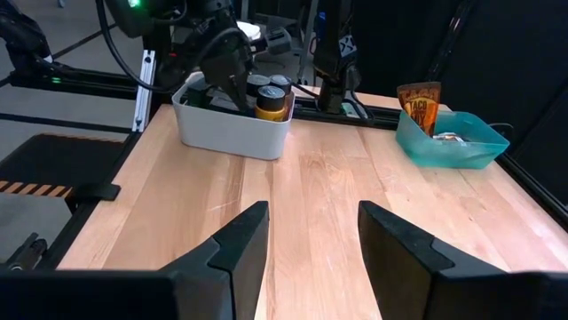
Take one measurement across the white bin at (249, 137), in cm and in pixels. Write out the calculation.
Actual span ≈ 19.1 cm
Opposite edges: (172, 99), (282, 149)
Span in pixels = √((282 − 172)² + (149 − 99)²) = 121 px
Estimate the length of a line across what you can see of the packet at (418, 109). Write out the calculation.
Actual span ≈ 6.4 cm
Opposite edges: (403, 109), (437, 109)
Span in pixels = 437 − 403 = 34 px
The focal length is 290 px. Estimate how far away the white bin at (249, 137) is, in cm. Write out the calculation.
Depth = focal length × actual span ÷ span in pixels = 290 × 19.1 ÷ 121 = 45.8 cm
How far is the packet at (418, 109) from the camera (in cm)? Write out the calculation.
Depth = focal length × actual span ÷ span in pixels = 290 × 6.4 ÷ 34 = 54.6 cm
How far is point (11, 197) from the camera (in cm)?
128.4
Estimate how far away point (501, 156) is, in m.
0.614
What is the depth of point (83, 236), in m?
0.331
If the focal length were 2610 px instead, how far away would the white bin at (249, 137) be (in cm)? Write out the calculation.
Depth = focal length × actual span ÷ span in pixels = 2610 × 19.1 ÷ 121 = 412.0 cm
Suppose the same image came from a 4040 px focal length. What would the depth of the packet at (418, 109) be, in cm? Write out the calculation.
Depth = focal length × actual span ÷ span in pixels = 4040 × 6.4 ÷ 34 = 760.5 cm
